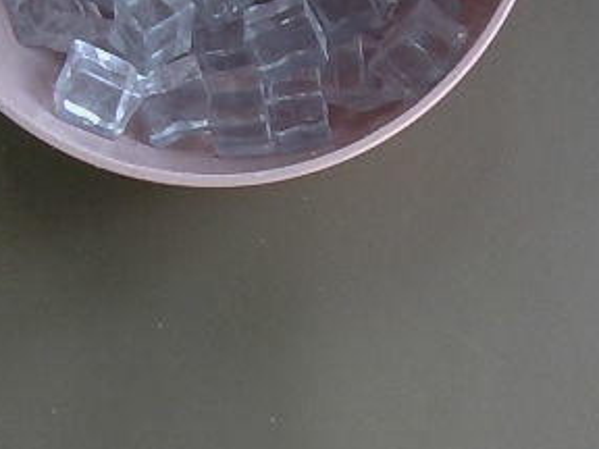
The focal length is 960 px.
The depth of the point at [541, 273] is 0.366 m.
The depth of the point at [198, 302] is 0.381 m.
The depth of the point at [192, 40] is 0.332 m.
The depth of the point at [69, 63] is 0.326 m.
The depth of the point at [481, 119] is 0.372 m.
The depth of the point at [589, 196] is 0.366 m.
